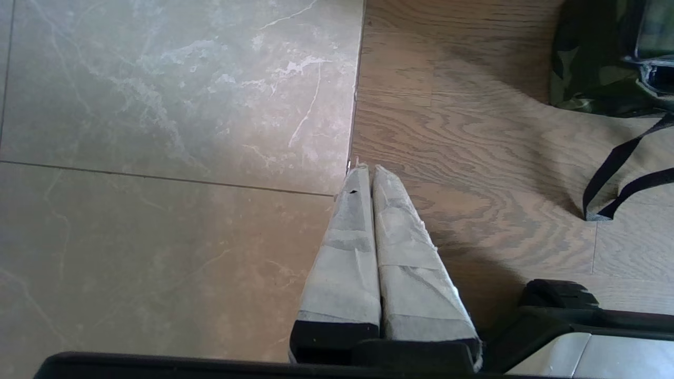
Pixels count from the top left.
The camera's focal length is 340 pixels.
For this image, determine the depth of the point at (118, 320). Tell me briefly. Estimated at 0.593 metres.
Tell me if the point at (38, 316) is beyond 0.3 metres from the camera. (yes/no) yes
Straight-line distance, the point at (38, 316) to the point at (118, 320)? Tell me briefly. Close to 0.150 metres.
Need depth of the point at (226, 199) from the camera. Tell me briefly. I'd estimate 0.585 metres.
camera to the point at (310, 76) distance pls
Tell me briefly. Maybe 0.588 metres.
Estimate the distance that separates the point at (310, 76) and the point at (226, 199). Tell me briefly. I'd say 0.260 metres.
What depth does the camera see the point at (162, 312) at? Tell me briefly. Maybe 0.588 metres.
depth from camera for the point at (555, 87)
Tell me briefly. Roughly 0.568 metres from the viewpoint.
